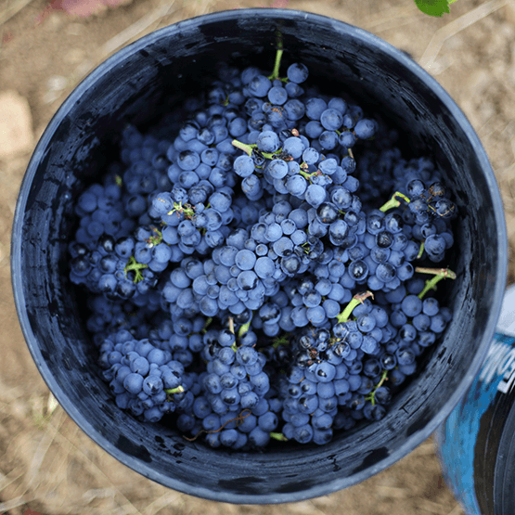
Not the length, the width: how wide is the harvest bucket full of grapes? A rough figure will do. approx. 13in
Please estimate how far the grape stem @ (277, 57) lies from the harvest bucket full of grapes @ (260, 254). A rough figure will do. approx. 5in
